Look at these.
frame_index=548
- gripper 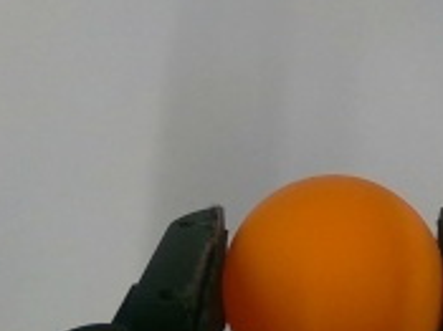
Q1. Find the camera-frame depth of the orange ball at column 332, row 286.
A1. 71 mm

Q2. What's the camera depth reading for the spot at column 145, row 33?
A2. 354 mm

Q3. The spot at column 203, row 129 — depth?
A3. 325 mm

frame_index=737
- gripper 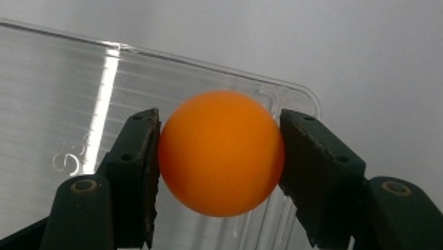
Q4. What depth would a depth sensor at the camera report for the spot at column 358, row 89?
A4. 196 mm

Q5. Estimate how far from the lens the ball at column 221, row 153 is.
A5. 75 mm

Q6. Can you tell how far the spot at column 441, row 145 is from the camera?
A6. 200 mm

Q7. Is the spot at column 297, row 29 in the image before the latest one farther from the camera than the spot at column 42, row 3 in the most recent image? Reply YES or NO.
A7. YES

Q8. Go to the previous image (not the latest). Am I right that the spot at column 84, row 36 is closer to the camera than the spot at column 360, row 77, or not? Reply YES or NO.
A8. NO

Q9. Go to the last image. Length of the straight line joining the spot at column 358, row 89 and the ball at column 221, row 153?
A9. 150 mm

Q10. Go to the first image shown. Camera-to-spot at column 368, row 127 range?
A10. 286 mm

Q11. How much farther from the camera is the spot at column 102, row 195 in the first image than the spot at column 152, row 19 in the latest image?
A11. 153 mm

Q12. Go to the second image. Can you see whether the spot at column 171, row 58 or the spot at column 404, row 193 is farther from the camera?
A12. the spot at column 171, row 58

